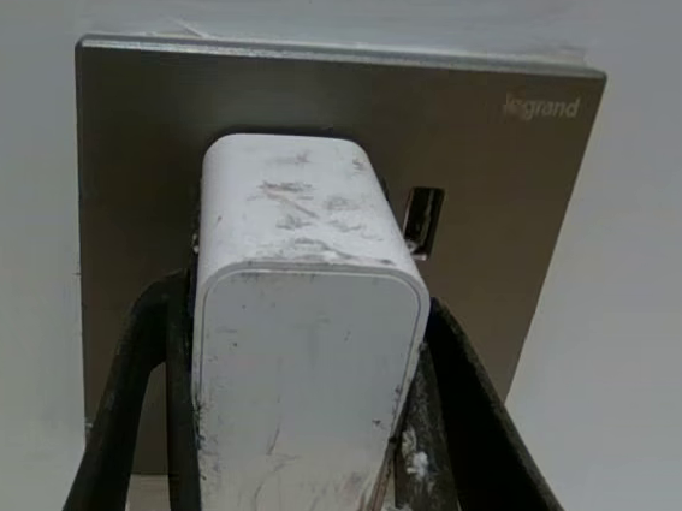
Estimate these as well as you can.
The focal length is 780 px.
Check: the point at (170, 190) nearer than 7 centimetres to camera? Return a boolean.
False
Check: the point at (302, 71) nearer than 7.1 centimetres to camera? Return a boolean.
False
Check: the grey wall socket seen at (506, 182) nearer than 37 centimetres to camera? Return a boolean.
True
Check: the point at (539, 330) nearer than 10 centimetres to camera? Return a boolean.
False
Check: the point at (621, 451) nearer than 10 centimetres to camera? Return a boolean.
False
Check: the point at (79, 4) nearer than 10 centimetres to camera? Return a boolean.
False
